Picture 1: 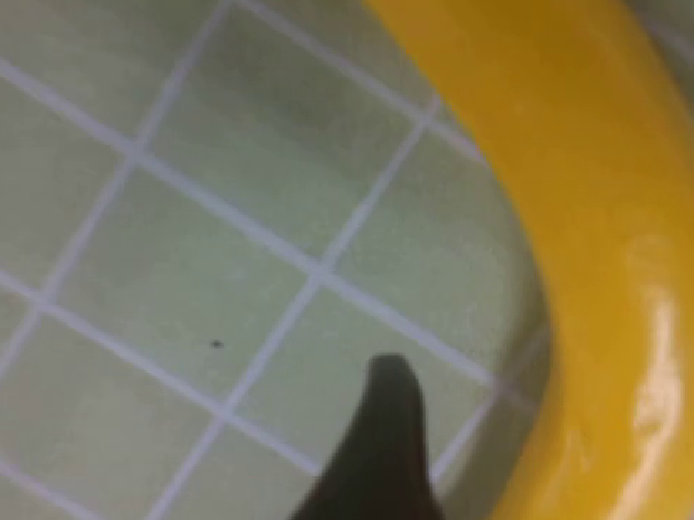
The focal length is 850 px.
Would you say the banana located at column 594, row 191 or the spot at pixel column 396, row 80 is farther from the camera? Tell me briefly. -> It's the spot at pixel column 396, row 80.
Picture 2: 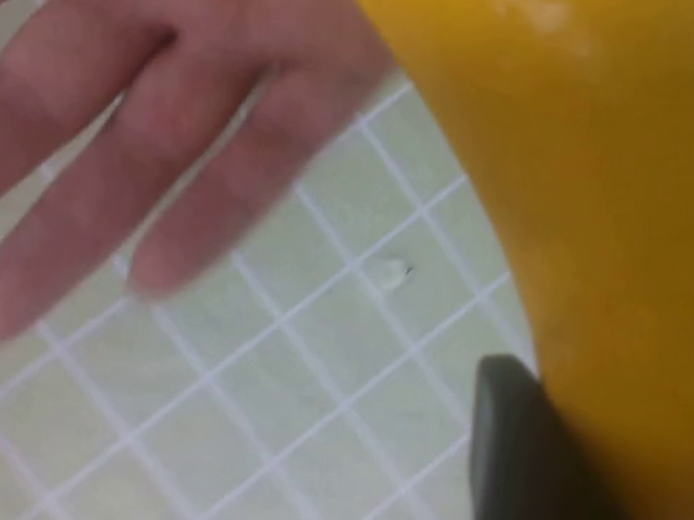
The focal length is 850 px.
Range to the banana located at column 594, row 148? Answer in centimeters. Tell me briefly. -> Depth: 8 cm.
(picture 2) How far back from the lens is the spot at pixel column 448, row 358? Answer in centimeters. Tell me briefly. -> Looks like 40 cm.
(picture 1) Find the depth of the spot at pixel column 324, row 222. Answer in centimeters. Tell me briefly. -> About 19 cm.
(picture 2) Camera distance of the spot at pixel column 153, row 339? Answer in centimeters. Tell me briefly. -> Roughly 37 cm.
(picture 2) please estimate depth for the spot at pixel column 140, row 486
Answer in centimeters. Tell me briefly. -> The camera is 37 cm from the spot at pixel column 140, row 486.
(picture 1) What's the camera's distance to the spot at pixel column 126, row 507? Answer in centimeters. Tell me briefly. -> Around 21 cm.
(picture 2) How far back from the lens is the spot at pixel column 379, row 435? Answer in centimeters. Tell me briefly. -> About 39 cm.
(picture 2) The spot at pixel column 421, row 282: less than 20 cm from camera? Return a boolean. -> false
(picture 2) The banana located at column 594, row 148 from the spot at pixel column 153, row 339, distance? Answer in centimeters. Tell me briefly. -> Around 31 cm.
